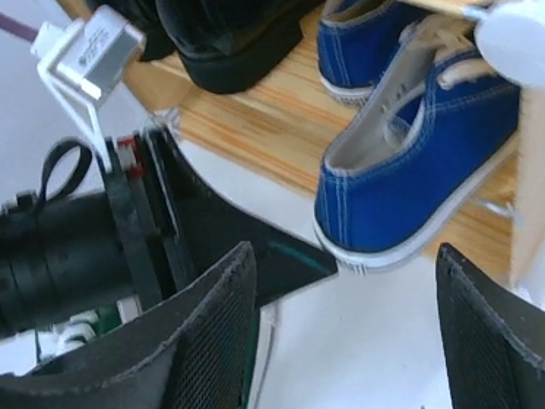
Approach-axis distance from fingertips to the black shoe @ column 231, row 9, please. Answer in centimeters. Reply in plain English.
Looking down the gripper's axis, the fingertips are behind the black shoe @ column 231, row 9 by 26.8 cm.
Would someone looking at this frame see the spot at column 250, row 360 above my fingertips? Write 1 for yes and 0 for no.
0.
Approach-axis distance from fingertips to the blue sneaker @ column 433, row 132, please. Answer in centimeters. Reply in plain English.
Looking down the gripper's axis, the fingertips are behind the blue sneaker @ column 433, row 132 by 13.7 cm.
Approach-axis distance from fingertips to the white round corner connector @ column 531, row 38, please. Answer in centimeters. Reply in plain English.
Looking down the gripper's axis, the fingertips are behind the white round corner connector @ column 531, row 38 by 9.0 cm.
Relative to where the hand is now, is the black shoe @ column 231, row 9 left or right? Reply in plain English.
Measured against the claw, the black shoe @ column 231, row 9 lies left.
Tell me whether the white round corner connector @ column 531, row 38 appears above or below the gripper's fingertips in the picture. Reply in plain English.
In the picture, the white round corner connector @ column 531, row 38 is above the gripper's fingertips.
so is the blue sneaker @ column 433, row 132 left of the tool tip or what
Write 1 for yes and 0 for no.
0
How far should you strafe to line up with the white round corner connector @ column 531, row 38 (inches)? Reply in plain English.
The horizontal offset in the image from the tool tip to the white round corner connector @ column 531, row 38 is 2.6 in to the right.
